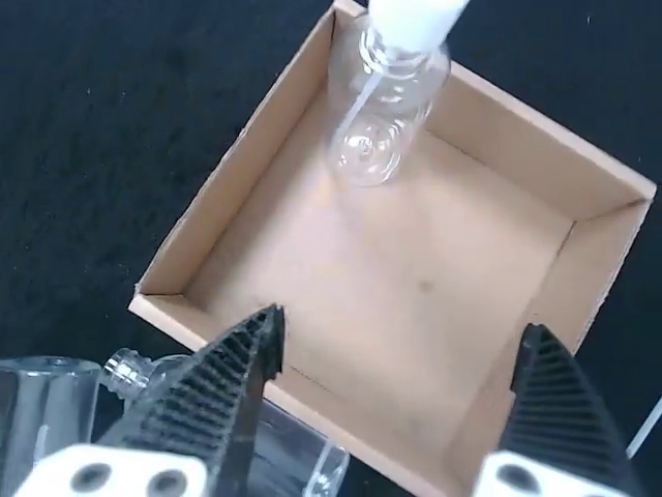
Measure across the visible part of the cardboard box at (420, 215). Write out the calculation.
Actual size ≈ 15.2 cm
Edges: (293, 413), (501, 91)
Size in pixels = sqrt((501 - 293)^2 + (413 - 91)^2) = 383 px
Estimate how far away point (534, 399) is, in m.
0.093
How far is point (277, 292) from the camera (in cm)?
23.4
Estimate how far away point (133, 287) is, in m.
0.237
